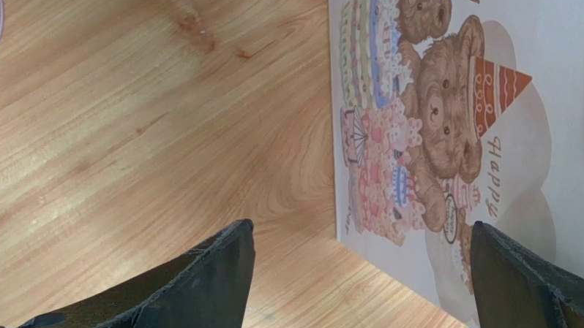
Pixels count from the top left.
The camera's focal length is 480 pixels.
Prompt: How far into the scene is the surface at (116, 130), counting from the camera? Answer in a sentence.
Response: From the lens, the surface at (116, 130) is about 29.6 cm away.

Prompt: How far is the surface at (312, 174) from me, looking through this camera? Answer in a sentence.
Response: Measured from the camera, the surface at (312, 174) is 31.8 cm away.

Prompt: The surface at (389, 261) and the surface at (121, 228): how much farther off is the second one? Answer in a sentence.
Response: The distance from the camera to the surface at (121, 228) minus the distance to the surface at (389, 261) comes out to 6.4 cm.

Prompt: Are the camera and the surface at (91, 216) separated by more than 20 cm? Write 1 for yes and 0 for no.
Response: 1

Prompt: Has the surface at (409, 67) got more than 8.2 cm of space between it and the camera? Write 1 for yes and 0 for no.
Response: 1

Prompt: What is the depth value of the surface at (435, 49)? Answer in a sentence.
Response: The z-distance from the camera to the surface at (435, 49) is 17.7 cm.

Prompt: What's the spatial distance between the surface at (409, 67) and the surface at (116, 130)? Answer in a sentence.
Response: distance from the surface at (409, 67) to the surface at (116, 130) is roughly 18.0 cm

Prompt: Any idea how far the surface at (121, 228) is from the surface at (389, 261)? Answer in a sentence.
Response: The estimated distance from the surface at (389, 261) to the surface at (121, 228) is 16.3 cm.

